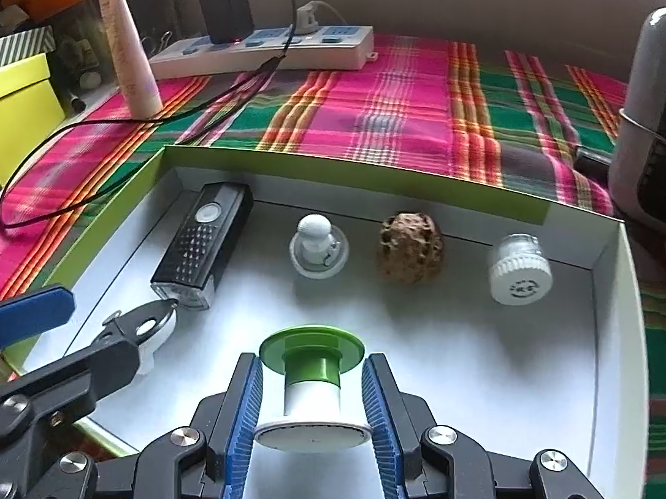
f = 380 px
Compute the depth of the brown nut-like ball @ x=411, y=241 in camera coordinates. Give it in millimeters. 141 mm
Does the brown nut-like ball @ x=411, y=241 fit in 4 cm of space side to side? yes
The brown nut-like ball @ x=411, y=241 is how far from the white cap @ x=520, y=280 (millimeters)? 47 mm
